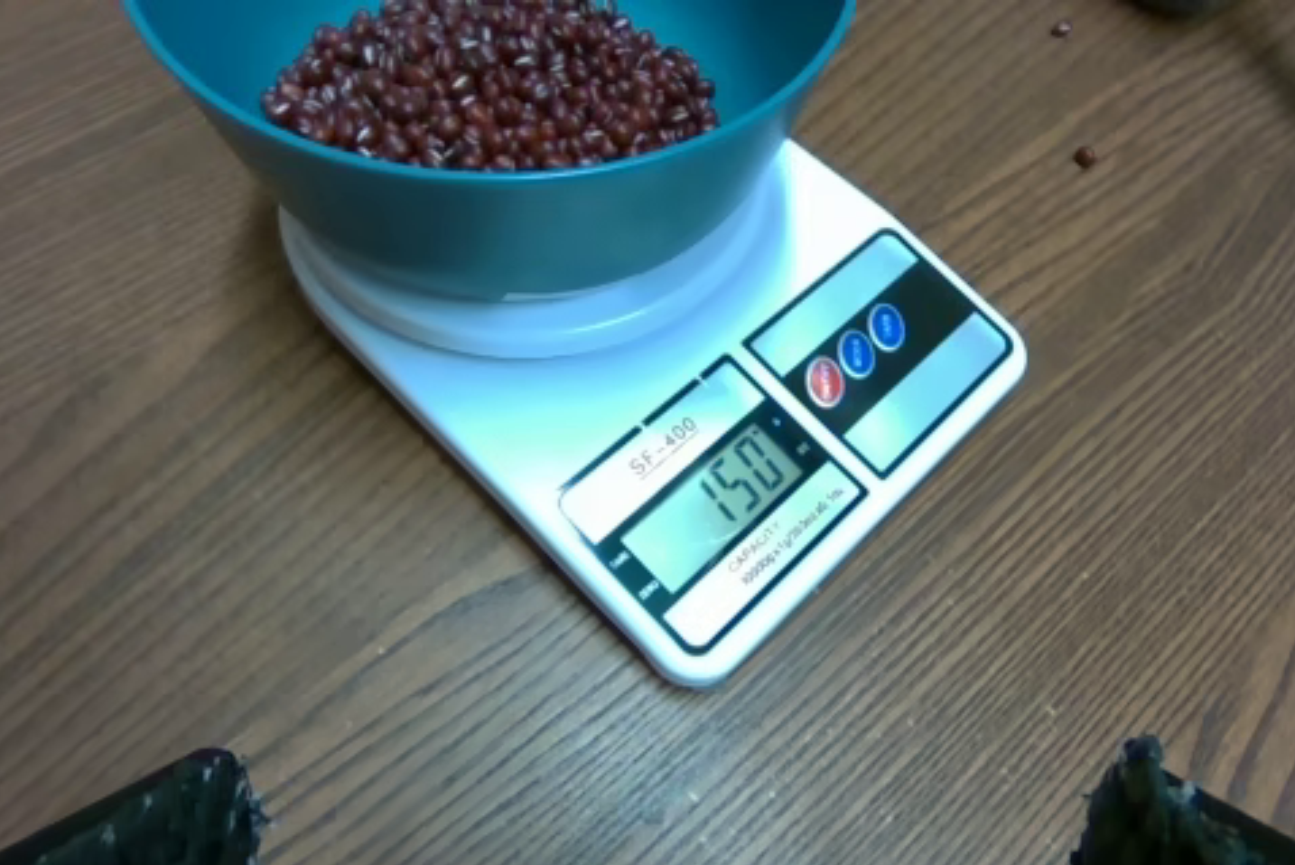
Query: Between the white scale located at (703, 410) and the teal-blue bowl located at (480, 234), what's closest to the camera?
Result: the teal-blue bowl
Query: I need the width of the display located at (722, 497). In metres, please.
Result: 0.02m
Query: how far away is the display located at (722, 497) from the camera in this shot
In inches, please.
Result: 9in
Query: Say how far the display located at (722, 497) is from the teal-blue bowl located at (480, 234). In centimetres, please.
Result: 9cm
